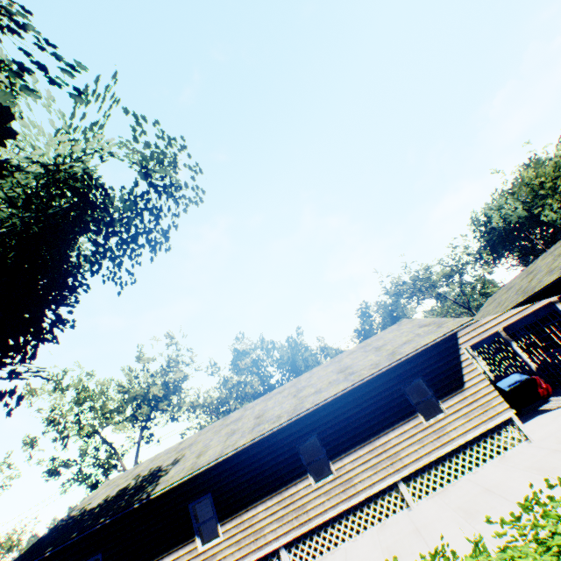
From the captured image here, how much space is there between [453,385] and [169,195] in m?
13.7

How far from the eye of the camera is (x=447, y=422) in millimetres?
10961

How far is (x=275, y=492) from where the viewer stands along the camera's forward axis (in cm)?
1112

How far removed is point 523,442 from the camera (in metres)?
10.3

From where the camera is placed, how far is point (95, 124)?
10.2 meters

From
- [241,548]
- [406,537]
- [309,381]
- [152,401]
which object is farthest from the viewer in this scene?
[152,401]

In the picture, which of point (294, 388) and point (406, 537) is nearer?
point (406, 537)

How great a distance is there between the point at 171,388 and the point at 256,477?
24193 millimetres

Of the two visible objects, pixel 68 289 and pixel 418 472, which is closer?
pixel 418 472

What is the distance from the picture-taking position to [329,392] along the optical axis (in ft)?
37.8

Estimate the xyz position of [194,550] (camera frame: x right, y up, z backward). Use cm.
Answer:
(-334, -1045, -1084)

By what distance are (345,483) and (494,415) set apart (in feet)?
20.6

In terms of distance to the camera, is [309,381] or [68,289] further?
[309,381]

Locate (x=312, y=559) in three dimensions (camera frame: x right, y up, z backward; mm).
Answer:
(1154, -10070, -10117)

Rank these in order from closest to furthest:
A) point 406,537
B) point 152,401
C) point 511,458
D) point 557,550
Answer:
point 557,550
point 406,537
point 511,458
point 152,401

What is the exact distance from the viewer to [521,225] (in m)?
78.5

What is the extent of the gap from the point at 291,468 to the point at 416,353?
23.3 feet

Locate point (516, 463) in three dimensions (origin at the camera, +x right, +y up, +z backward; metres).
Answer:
(7.84, -6.06, -9.30)

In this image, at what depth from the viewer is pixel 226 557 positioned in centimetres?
1056

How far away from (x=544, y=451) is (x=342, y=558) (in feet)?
24.5

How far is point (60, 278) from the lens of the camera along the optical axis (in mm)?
11742

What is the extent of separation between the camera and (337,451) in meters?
11.3

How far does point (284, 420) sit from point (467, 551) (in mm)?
6214
